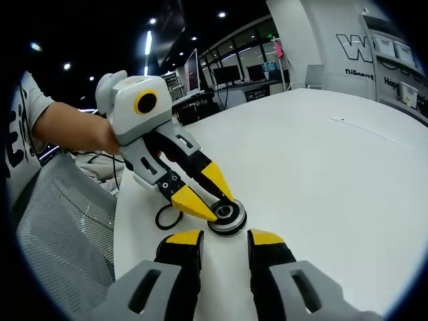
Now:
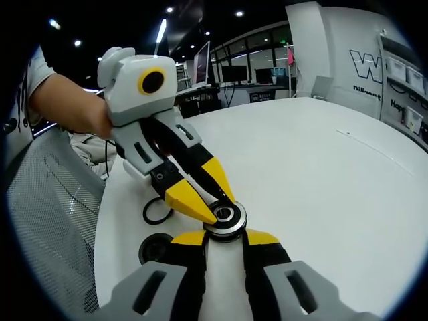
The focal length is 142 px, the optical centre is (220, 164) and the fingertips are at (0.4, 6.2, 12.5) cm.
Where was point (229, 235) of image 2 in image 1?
[230, 229]
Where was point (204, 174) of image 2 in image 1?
[204, 178]
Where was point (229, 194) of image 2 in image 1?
[227, 194]
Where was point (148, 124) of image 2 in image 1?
[150, 139]
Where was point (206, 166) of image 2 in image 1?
[205, 171]
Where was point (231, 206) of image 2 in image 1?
[231, 204]
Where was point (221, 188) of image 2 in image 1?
[219, 189]
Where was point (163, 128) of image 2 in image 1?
[165, 139]
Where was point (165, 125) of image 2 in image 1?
[166, 137]
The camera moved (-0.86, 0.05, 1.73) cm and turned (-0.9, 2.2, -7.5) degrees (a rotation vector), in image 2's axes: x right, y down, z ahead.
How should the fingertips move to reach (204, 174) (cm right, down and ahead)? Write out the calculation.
Same point in image 1: (204, 178)
Lens distortion: small
With the camera's turn undone = (204, 178) rotated by (0.9, -2.2, 7.5) degrees = (197, 173)
Disparity in x = 197 - 204 = -7 px, too small to triangulate
Depth by eye ≈ 13.5 cm
Right of the camera = (x - centre x) * depth / focal length = (204 - 220) * 13.5 / 142 = -1.5 cm
Down from the camera = (y - centre y) * depth / focal length = (174 - 164) * 13.5 / 142 = 1.0 cm
Offset = (right, down, depth) - fingertips = (-1.5, 1.0, 13.5) - (0.4, 6.2, 12.5) = (-1.9, -5.2, 1.0) cm
Between the fingers? no
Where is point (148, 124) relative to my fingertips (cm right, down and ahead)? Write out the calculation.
Same point in image 1: (150, 139)
Lens distortion: too large to triangulate
Depth by eye ≈ 13.8 cm
Right of the camera ≈ -8.0 cm
Down from the camera ≈ -4.4 cm
Offset = (right, down, depth) - fingertips = (-8.0, -4.4, 13.8) - (0.4, 6.2, 12.5) = (-8.4, -10.6, 1.3) cm
Between the fingers? no
